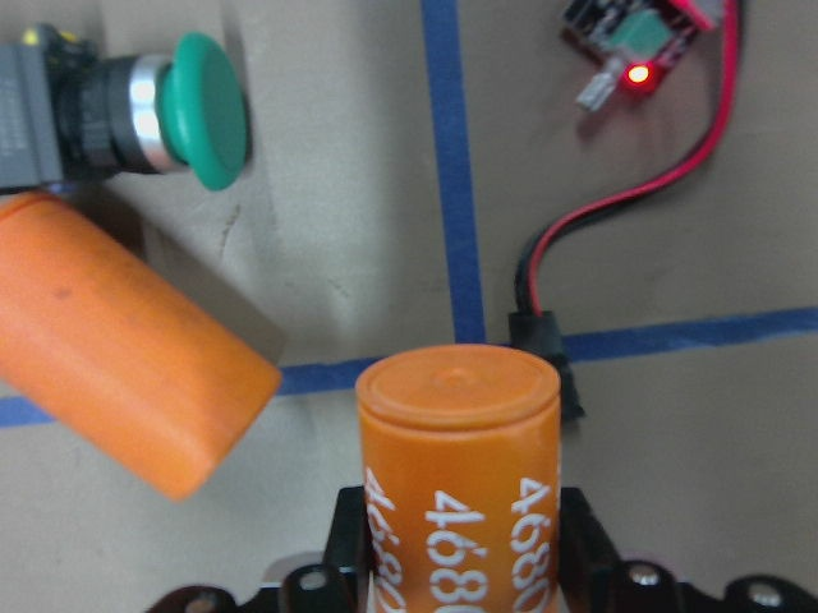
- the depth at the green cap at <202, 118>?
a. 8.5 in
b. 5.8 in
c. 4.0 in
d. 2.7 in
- b. 5.8 in
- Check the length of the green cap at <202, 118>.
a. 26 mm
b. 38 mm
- b. 38 mm
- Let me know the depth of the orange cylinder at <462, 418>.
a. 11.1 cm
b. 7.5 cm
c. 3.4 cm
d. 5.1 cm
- a. 11.1 cm
